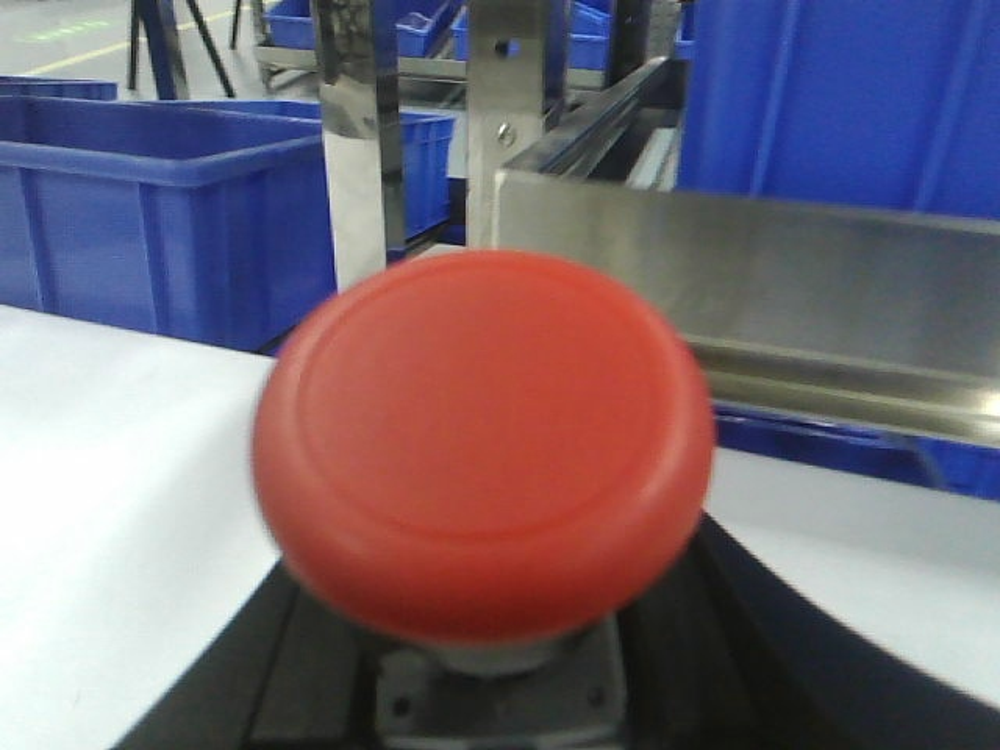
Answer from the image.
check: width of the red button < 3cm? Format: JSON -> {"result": false}
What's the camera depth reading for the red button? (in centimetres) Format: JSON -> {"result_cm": 7.3}
